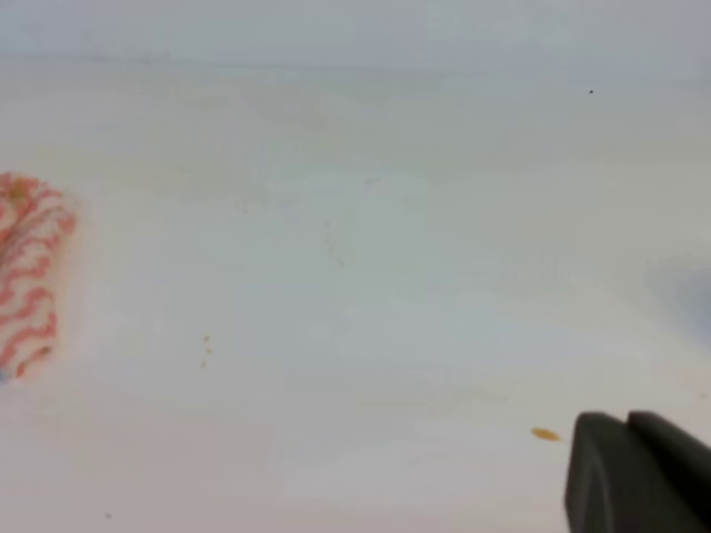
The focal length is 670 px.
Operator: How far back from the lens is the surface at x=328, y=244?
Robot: 37.0 centimetres
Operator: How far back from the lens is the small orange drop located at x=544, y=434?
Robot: 27.9 centimetres
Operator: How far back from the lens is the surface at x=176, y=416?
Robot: 28.7 centimetres
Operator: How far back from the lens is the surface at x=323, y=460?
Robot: 27.1 centimetres
